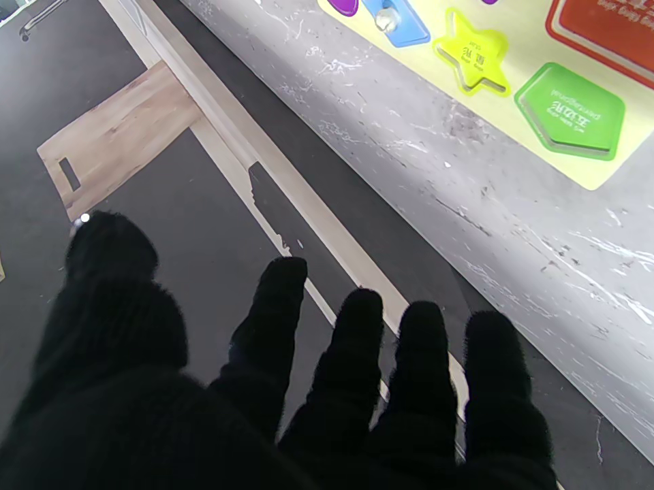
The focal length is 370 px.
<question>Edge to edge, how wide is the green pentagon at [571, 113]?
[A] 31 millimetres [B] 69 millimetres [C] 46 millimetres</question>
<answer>[C] 46 millimetres</answer>
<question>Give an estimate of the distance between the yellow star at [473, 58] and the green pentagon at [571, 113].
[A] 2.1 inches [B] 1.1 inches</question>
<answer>[A] 2.1 inches</answer>
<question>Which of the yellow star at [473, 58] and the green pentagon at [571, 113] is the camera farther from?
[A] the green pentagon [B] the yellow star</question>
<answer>[B] the yellow star</answer>
